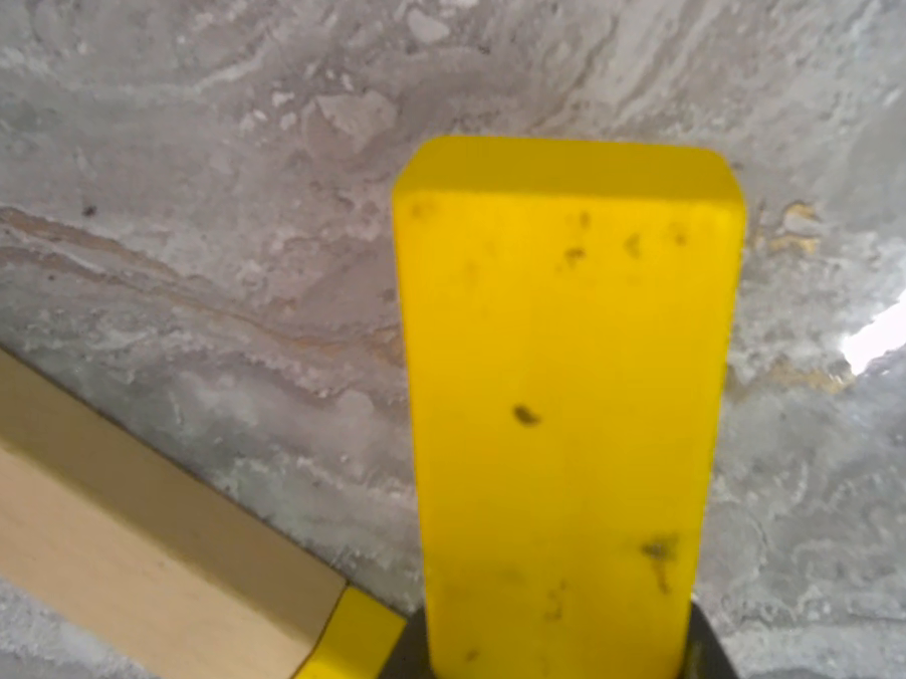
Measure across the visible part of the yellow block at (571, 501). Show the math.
Physical size ≈ 2.9 cm
Edges: (419, 501), (704, 501)
Size in pixels = 704 - 419 = 285 px
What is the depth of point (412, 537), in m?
0.121
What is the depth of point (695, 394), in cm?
6.2
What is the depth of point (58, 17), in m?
0.096
